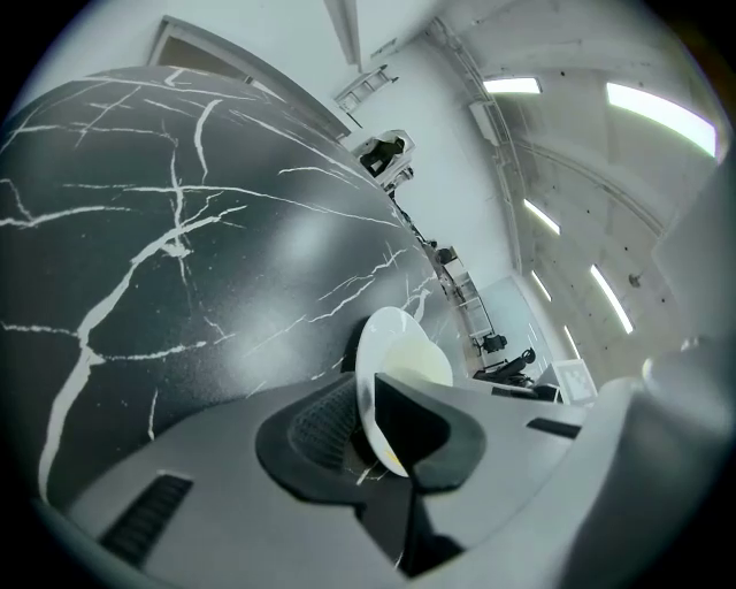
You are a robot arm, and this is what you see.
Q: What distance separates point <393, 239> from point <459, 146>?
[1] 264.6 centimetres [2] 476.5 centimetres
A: 2
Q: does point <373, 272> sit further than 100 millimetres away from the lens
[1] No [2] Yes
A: 2
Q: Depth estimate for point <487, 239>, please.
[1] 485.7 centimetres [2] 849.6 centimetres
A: 1
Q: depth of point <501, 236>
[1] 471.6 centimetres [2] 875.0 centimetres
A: 1
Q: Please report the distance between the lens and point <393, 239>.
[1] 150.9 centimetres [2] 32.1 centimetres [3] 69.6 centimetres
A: 2
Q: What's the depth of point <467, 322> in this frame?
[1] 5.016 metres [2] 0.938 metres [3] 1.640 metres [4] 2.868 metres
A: 1
